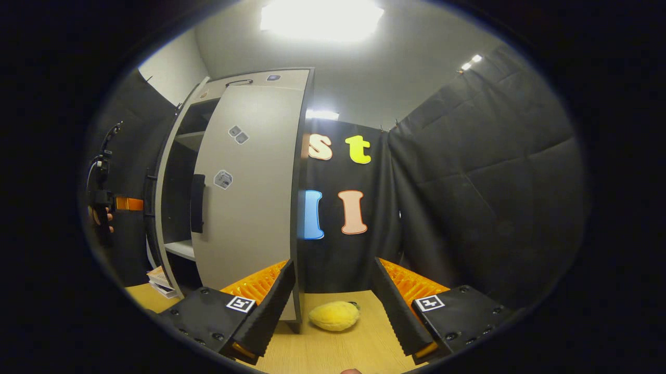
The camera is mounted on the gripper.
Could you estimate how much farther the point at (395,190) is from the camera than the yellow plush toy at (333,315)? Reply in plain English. That's about 64.2 cm.
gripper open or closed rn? Open
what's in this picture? A fisheye view from a gripper facing a light grey cabinet with its door ajar, with a yellow plush-looking object on a wooden surface and colourful letters on a black backdrop.
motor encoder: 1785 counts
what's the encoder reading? The motor encoder reads 1785 counts.
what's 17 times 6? 102
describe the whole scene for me A tall light grey cabinet stands on a wood-toned surface, surrounded by black fabric walls under a bright ceiling light. Large coloured letter shapes hang on the back wall, and a yellow, soft-looking object lies near the base of the cabinet. Two black and orange gripper fingers with square markers reach in from the bottom of the view.
